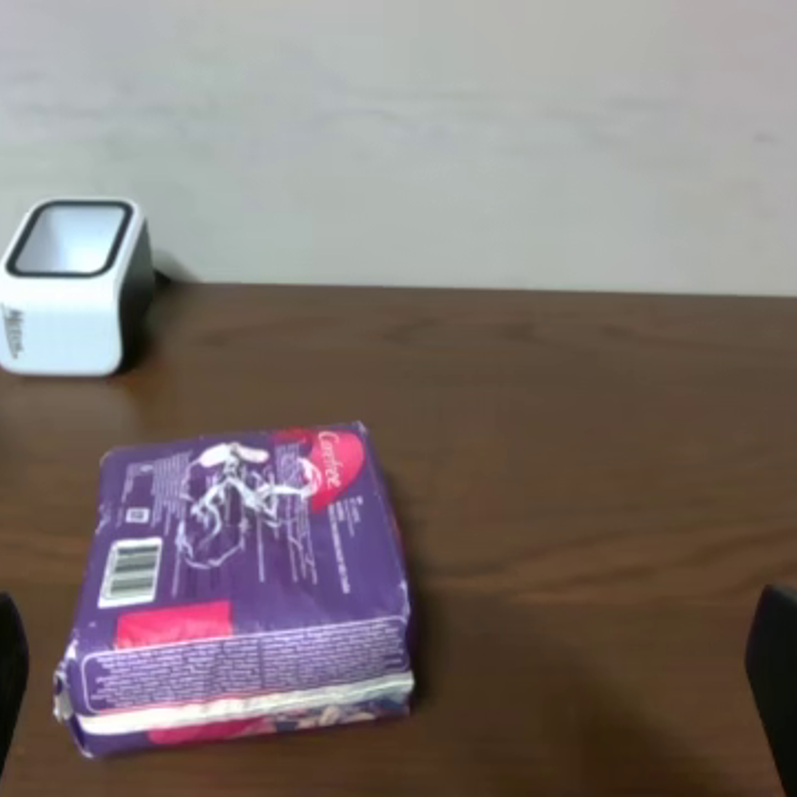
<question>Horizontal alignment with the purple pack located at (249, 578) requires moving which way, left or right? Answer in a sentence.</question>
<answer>The lateral correction needed for the purple pack located at (249, 578) is to the left.</answer>
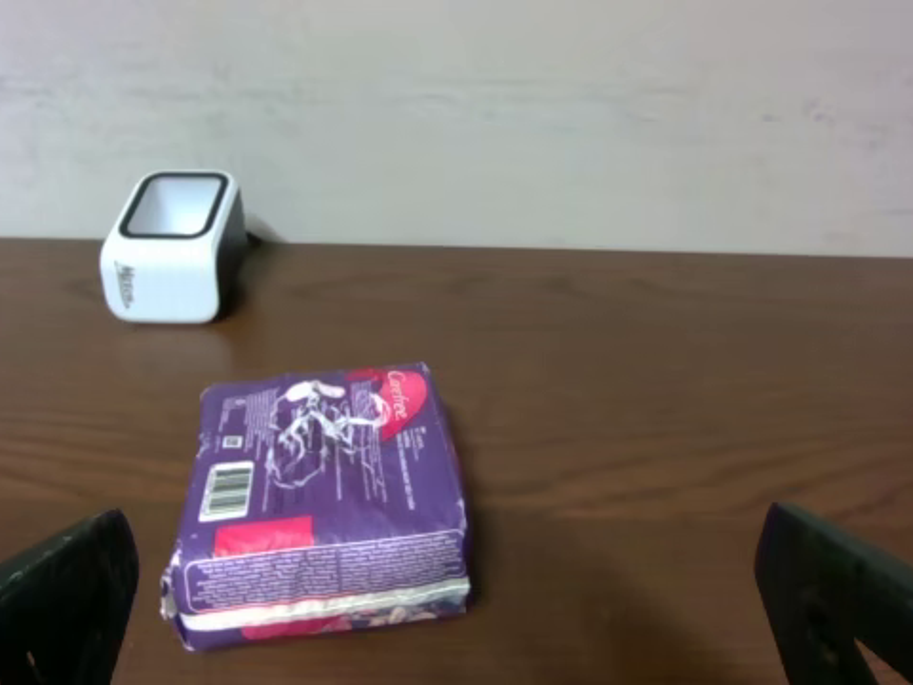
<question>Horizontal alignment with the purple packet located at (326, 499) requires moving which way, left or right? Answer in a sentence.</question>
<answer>The lateral correction needed for the purple packet located at (326, 499) is to the left.</answer>
